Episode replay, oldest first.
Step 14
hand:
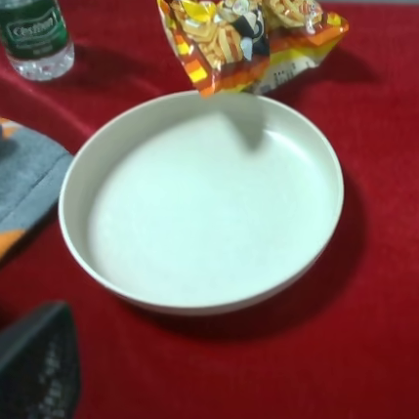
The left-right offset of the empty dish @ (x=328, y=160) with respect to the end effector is 3.2 cm right.
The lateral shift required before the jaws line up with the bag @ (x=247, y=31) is 3.2 cm left.
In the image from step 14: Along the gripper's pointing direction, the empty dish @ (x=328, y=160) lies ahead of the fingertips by 33.6 cm.
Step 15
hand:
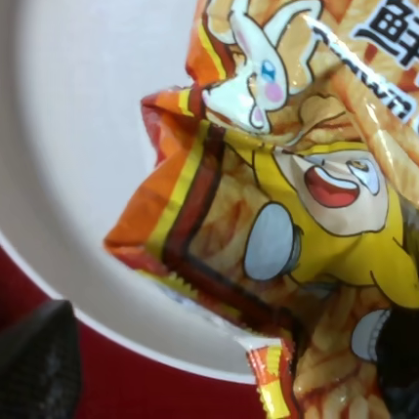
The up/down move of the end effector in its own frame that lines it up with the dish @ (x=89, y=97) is 2.3 cm up.
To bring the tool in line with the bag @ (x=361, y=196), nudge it right.
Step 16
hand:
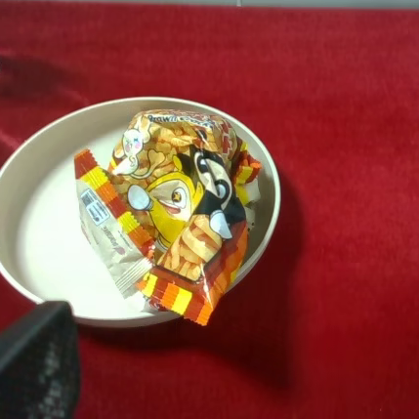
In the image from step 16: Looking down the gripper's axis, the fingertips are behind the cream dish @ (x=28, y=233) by 29.4 cm.
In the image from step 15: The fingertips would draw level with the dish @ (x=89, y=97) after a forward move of 10.9 cm.
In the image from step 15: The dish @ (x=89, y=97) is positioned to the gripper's left.
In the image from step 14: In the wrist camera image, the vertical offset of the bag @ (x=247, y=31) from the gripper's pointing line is 0.7 cm up.
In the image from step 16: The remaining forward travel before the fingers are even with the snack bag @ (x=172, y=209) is 28.1 cm.
